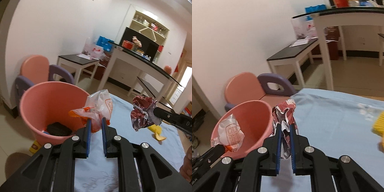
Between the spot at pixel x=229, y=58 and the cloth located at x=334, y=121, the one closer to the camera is the cloth located at x=334, y=121.
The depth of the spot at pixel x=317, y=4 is 1329 mm.
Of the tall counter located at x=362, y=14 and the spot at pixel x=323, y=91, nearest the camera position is the spot at pixel x=323, y=91.
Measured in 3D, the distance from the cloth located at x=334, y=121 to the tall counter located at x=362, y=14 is 592 mm.
